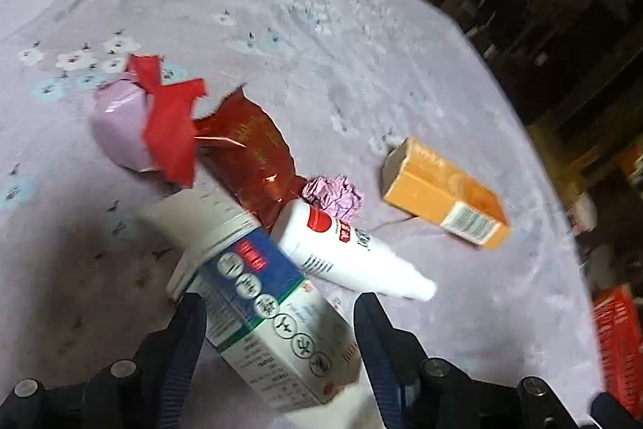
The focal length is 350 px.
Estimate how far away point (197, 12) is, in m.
0.26
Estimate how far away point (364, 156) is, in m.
0.24
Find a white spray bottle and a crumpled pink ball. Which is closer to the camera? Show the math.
White spray bottle: pixel (351, 253), depth: about 16.0 cm
Crumpled pink ball: pixel (334, 194), depth: about 18.9 cm
Compare the depths: 16.0 < 18.9
Answer: white spray bottle
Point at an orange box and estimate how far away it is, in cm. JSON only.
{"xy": [447, 197], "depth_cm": 21.5}
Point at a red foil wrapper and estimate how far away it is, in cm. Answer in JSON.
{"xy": [255, 152], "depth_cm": 15.6}
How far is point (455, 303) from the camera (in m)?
0.21
